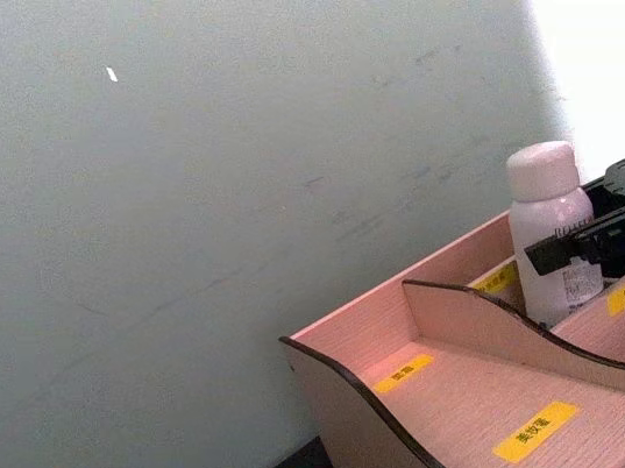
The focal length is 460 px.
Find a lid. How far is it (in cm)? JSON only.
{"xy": [541, 169], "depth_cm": 28.2}
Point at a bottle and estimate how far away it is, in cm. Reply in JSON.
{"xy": [552, 204], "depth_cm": 28.5}
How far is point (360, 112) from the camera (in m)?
0.408
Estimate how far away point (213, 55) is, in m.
0.357
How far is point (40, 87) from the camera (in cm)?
32.2
